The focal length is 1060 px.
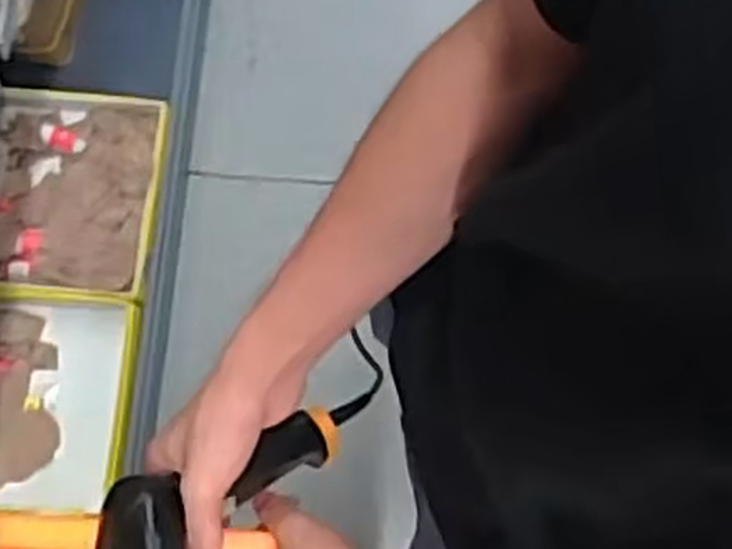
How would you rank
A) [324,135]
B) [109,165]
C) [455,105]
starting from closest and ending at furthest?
[455,105]
[109,165]
[324,135]

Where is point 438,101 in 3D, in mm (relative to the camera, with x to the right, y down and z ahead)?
(35, -83, 505)

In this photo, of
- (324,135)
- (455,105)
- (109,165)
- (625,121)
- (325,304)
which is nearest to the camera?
(625,121)

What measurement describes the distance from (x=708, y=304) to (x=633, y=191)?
4.4cm

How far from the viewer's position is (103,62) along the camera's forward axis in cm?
169.5

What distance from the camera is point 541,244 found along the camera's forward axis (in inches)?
16.10

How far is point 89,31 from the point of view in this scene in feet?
5.494

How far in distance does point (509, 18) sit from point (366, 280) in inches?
6.61

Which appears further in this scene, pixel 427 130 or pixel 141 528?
pixel 141 528

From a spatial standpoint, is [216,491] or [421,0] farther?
[421,0]

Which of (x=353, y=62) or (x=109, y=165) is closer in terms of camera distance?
(x=109, y=165)

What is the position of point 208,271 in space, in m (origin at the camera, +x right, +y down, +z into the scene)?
(-0.224, -0.006, 1.524)

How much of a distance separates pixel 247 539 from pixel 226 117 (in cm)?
102.2

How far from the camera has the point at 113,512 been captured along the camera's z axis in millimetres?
622

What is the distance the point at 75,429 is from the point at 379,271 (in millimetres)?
967

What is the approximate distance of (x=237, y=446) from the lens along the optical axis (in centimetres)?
61.0

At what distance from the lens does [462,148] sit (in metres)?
0.517

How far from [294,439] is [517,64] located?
11.55 inches

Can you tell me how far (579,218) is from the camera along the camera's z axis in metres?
0.364

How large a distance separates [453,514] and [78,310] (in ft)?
3.012

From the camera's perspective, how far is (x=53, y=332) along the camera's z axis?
56.78 inches

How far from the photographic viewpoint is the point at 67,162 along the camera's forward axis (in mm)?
1442

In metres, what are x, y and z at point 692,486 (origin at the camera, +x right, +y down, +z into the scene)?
(0.099, 0.064, 0.329)
